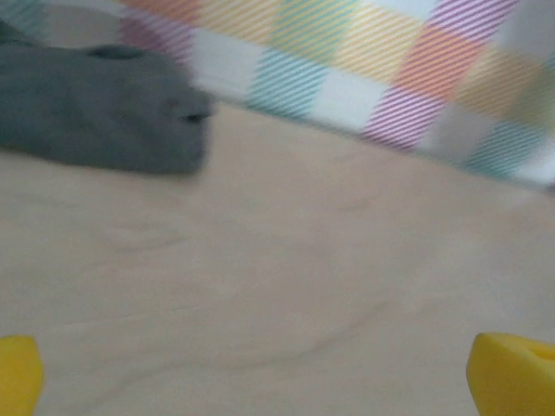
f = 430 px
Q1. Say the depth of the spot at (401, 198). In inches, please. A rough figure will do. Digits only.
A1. 21

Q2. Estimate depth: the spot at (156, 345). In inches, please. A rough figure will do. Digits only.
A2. 12

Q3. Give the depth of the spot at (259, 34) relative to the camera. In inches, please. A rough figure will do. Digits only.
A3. 20

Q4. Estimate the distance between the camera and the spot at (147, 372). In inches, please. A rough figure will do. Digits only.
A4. 11

